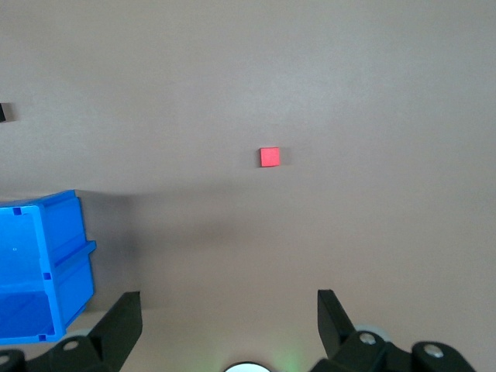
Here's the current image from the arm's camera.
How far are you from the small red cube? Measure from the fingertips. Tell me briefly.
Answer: My estimate: 44.1 centimetres.
